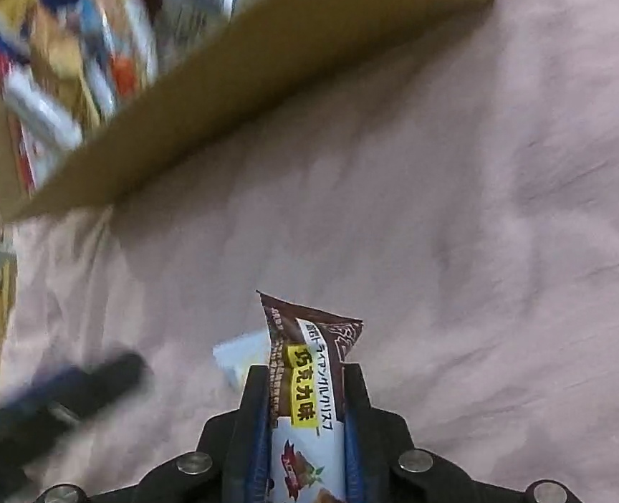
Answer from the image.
Input: From the spot at 46,46, how far is the spot at 549,448 in centimeters? Format: JSON
Output: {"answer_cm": 28.6}
Input: I'm checking: the spot at 452,221 further than 30 cm from the camera? Format: JSON
Output: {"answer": false}
Input: What is the Euclidean distance between the spot at 166,134 and the spot at 120,372 in centimeters? Format: JSON
Output: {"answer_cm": 10.6}
Input: What's the camera depth reading for the spot at 549,448 in centimeters? Format: JSON
Output: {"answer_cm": 11.0}
Input: Work out which of the spot at 120,372 and the spot at 166,134 is closer to the camera. Format: JSON
Output: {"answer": "spot at 120,372"}
Input: From this vantage point, how far off is the spot at 398,145 in centimeters? Format: JSON
Output: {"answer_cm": 16.6}
